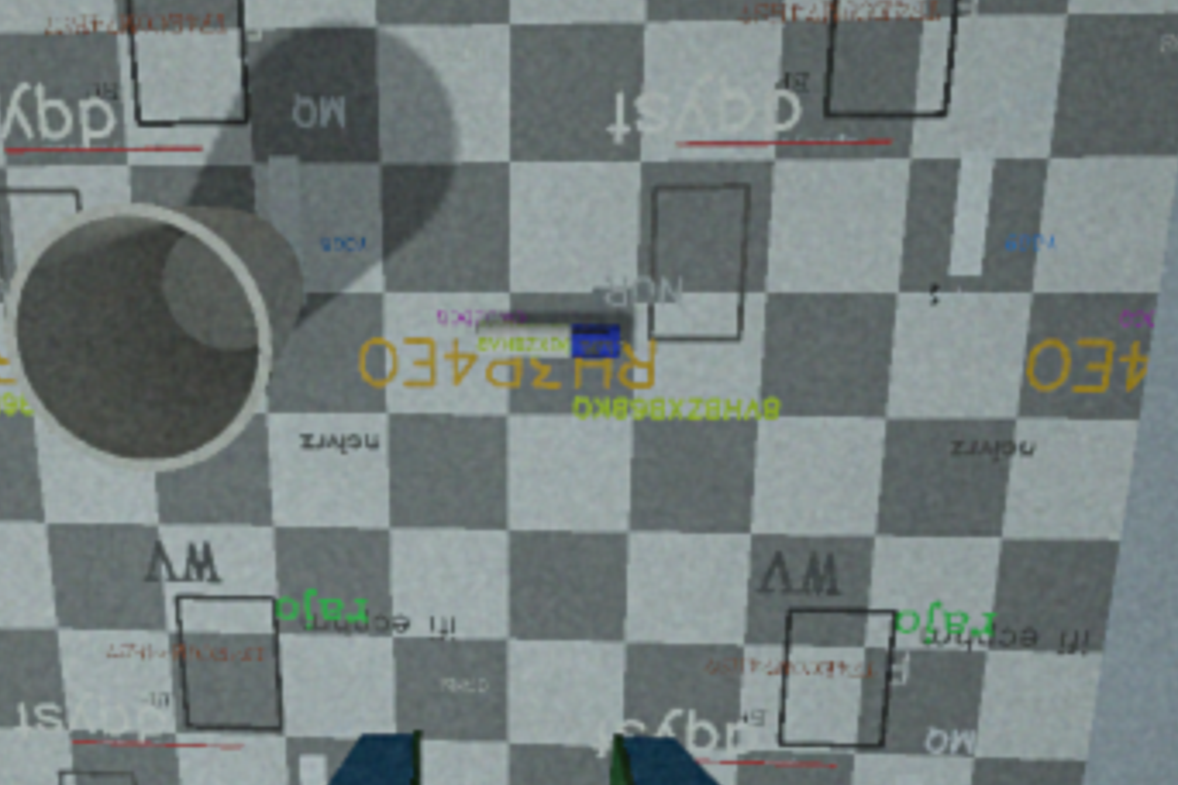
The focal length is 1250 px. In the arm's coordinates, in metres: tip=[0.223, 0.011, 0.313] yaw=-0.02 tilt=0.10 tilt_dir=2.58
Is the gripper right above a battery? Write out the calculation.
Battery: pixel (549, 339)
Spot straight below the gripper: (538, 355)
Error right in the image ≈ 0.003 m
Error up in the image ≈ 0.005 m
Image right, in the arm's axes = (cos(yaw), sin(yaw)) = (cos(-0.02), sin(-0.02)) = (1.000, -0.020)
Image up, in the arm's axes = (-sin(yaw), cos(yaw)) = (0.020, 1.000)
Move = error right × image right + error up × image up = 0.003 × (1.000, -0.020) + 0.005 × (0.020, 1.000) = (0.003, 0.005) m
Goal = tip + move = (0.223, 0.011) + (0.003, 0.005) = (0.226, 0.016) m
Length of the move = √(0.003² + 0.005²) = 0.006 m
Lined up (within 0.02 m)? 0.006 < 0.02, so yes
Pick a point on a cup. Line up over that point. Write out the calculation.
Cup: pixel (149, 328)
Spot straight below the gripper: (538, 355)
Error right in the image ≈ -0.117 m
Error up in the image ≈ 0.008 m
Image right, in the arm's axes = (cos(yaw), sin(yaw)) = (cos(-0.02), sin(-0.02)) = (1.000, -0.020)
Image up, in the arm's axes = (-sin(yaw), cos(yaw)) = (0.020, 1.000)
Move = error right × image right + error up × image up = -0.117 × (1.000, -0.020) + 0.008 × (0.020, 1.000) = (-0.117, 0.010) m
Goal = tip + move = (0.223, 0.011) + (-0.117, 0.010) = (0.106, 0.021) m
Length of the move = √((-0.117)² + 0.010²) = 0.117 m
Already lined up (within 0.02 m)? 0.117 ≥ 0.02, so no
